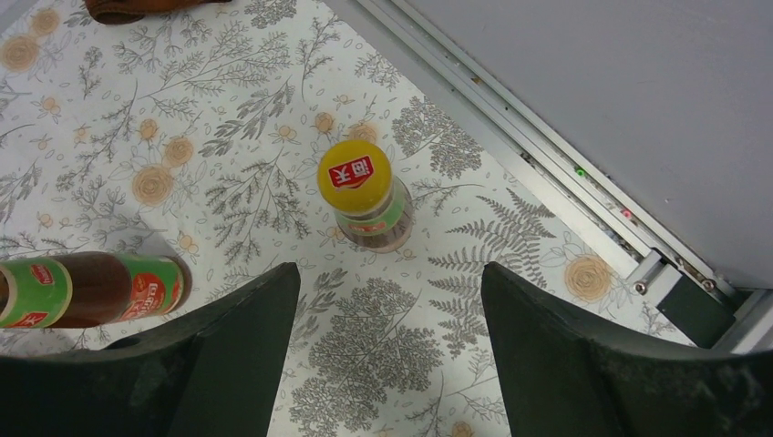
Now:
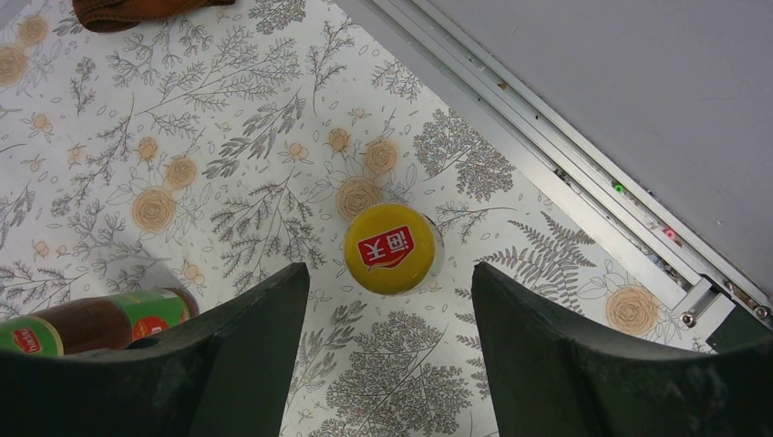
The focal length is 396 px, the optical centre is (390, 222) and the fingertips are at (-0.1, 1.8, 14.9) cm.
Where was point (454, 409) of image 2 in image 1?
[426, 368]
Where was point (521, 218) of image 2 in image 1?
[489, 193]
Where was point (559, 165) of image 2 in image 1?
[524, 149]
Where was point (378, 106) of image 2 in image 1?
[360, 94]
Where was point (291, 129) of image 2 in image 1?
[281, 113]
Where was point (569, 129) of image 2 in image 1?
[535, 119]
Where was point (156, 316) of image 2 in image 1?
[153, 273]
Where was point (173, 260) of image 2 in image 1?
[169, 231]
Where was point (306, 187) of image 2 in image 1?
[294, 165]
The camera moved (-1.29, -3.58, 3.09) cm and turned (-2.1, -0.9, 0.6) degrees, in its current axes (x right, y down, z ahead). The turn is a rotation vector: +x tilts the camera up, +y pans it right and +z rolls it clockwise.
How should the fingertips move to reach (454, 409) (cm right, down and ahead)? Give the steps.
Match in image 1: (426, 368)
Lens distortion: small
Corrected for the turn = (426, 368) rotated by (2.1, 0.9, -0.6) degrees = (433, 352)
Disparity in y = 352 - 409 = -57 px
Pixels from centre = 352 - 222 = 130 px
Depth = (focal length * move down - pixels from centre * move ahead) / disparity = (396 * (-3.58) - 130 * 3.09) / (-57) = (-1417.68 - 401.7) / (-57) = -1819.38 / (-57) = 31.9 cm
Right of the camera = (x - centre x) * depth / focal length = (454 - 390) * 31.9 / 396 = 5.2 cm
Down from the camera = (y - centre y) * depth / focal length = (409 - 222) * 31.9 / 396 = 15.1 cm
From the fingertips = (right, down, depth) - fingertips = (5.2, 15.1, 31.9) - (-0.1, 1.8, 14.9) = (5.3, 13.3, 17.0) cm
Would the fingertips close on that exact spot? no
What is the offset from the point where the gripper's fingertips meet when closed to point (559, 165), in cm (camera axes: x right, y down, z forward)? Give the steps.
Match in image 1: (524, 149)
Lens distortion: small
Corrected for the turn = (524, 149) rotated by (2.1, 0.9, -0.6) degrees = (531, 132)
Disparity in y = 132 - 165 = -33 px
Pixels from centre = 132 - 222 = -90 px
Depth = (focal length * move down - pixels from centre * move ahead) / disparity = (396 * (-3.58) - (-90) * 3.09) / (-33) = (-1417.68 - (-278.1)) / (-33) = -1139.58 / (-33) = 34.5 cm
Right of the camera ~ 14.8 cm
Down from the camera ~ -5.1 cm
From the fingertips = (right, down, depth) - fingertips = (14.8, -5.1, 34.5) - (-0.1, 1.8, 14.9) = (14.9, -6.9, 19.6) cm
Would the fingertips close on that exact spot? no
